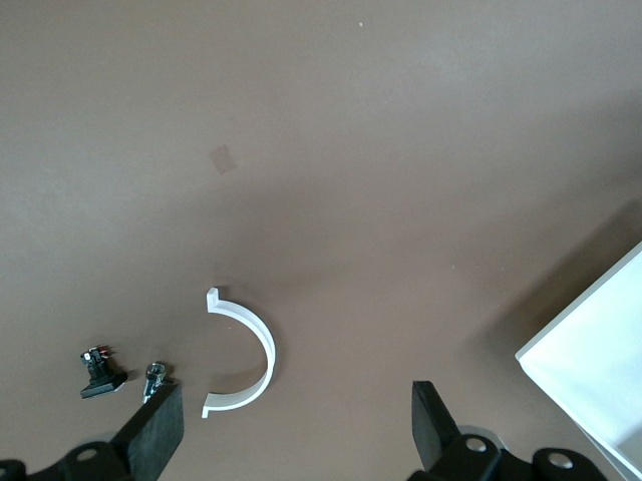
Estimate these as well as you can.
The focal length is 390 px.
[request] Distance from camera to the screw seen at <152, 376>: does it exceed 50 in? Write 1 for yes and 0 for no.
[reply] 0
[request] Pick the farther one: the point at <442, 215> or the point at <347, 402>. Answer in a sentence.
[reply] I think the point at <347, 402>.
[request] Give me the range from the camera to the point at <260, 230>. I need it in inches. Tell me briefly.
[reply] 19.2 in.
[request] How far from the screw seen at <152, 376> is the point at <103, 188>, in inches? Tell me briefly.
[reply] Straight line: 10.3 in.
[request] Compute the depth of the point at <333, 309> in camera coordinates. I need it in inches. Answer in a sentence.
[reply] The depth is 20.4 in.
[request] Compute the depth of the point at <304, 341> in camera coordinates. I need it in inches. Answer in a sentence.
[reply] I'd estimate 20.9 in.
